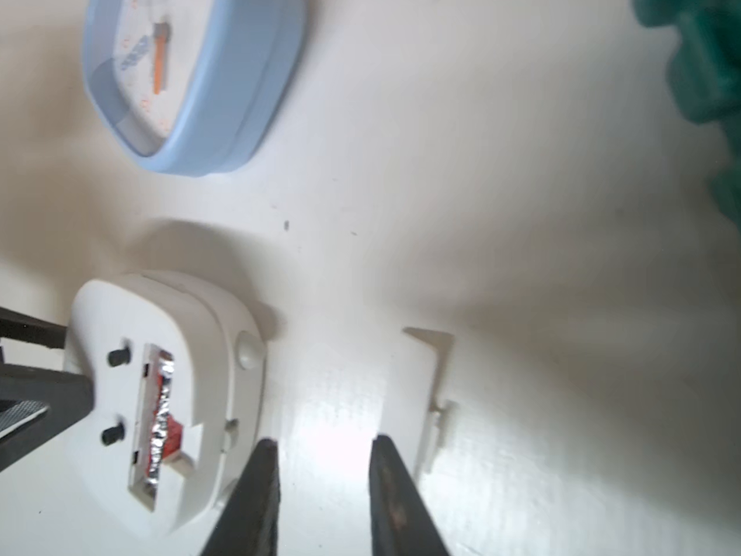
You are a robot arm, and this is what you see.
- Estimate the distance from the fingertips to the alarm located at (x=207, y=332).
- 70 mm.
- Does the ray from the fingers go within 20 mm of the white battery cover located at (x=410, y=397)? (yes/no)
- No.
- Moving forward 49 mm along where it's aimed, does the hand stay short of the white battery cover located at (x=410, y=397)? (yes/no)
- No.
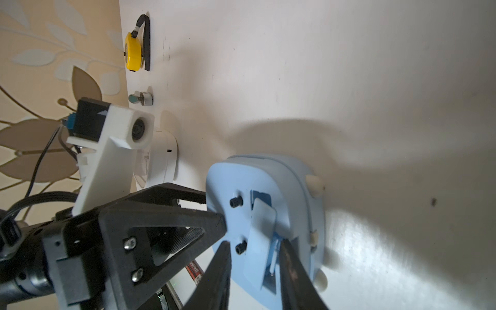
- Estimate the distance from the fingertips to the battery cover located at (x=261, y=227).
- 12 mm.
